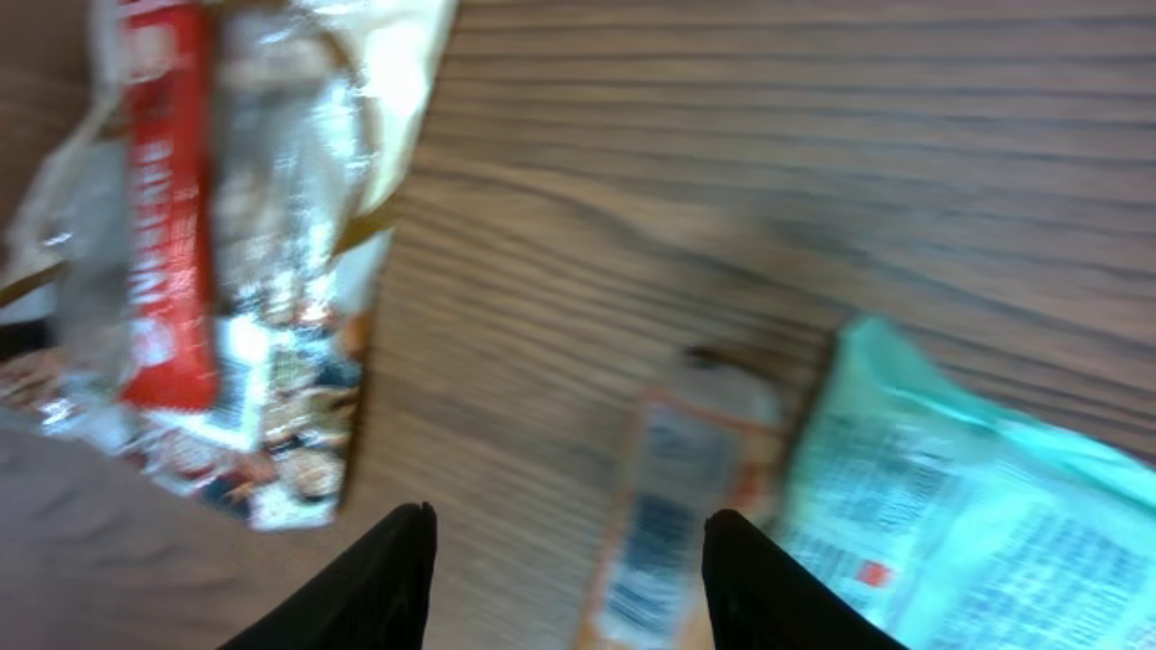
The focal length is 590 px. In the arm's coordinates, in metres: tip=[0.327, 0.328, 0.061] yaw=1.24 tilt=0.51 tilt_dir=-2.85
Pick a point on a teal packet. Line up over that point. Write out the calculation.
Teal packet: pixel (969, 517)
Going straight down, the gripper lands at: (651, 446)
Offset right in the picture ≈ 0.068 m
Offset up in the picture ≈ -0.003 m
Picture right, in the arm's axes = (cos(yaw), sin(yaw)) = (cos(1.24), sin(1.24)) = (0.325, 0.946)
Picture up, in the arm's axes = (-sin(yaw), cos(yaw)) = (-0.946, 0.325)
Move = offset right * picture right + offset up * picture up = 0.068 * (0.325, 0.946) + (-0.003) * (-0.946, 0.325) = (0.025, 0.063) m
Goal = tip + move = (0.327, 0.328) + (0.025, 0.063) = (0.352, 0.391) m
Length of the move = sqrt(0.025^2 + 0.063^2) = 0.068 m
Lined up before the move (within 0.02 m)? 0.068 >= 0.02, so no
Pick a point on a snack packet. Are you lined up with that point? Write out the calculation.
Snack packet: pixel (318, 73)
Going straight down, the gripper lands at: (651, 446)
Offset right in the picture ≈ -0.096 m
Offset up in the picture ≈ 0.106 m
Picture right, in the arm's axes = (cos(yaw), sin(yaw)) = (cos(1.24), sin(1.24)) = (0.325, 0.946)
Picture up, in the arm's axes = (-sin(yaw), cos(yaw)) = (-0.946, 0.325)
Move = offset right * picture right + offset up * picture up = -0.096 * (0.325, 0.946) + 0.106 * (-0.946, 0.325) = (-0.131, -0.056) m
Goal = tip + move = (0.327, 0.328) + (-0.131, -0.056) = (0.196, 0.272) m
Length of the move = sqrt((-0.131)^2 + (-0.056)^2) = 0.142 m
Lined up (within 0.02 m)? 0.142 >= 0.02, so no
